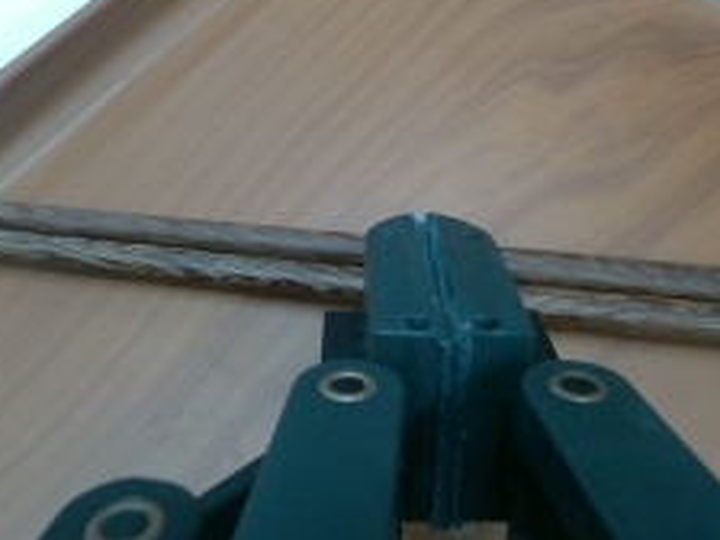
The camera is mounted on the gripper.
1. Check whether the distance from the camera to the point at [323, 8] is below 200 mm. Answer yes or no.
Yes
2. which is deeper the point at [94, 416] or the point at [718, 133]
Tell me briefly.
The more distant is the point at [718, 133].
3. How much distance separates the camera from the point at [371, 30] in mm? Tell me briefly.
The point at [371, 30] sits about 143 mm away.
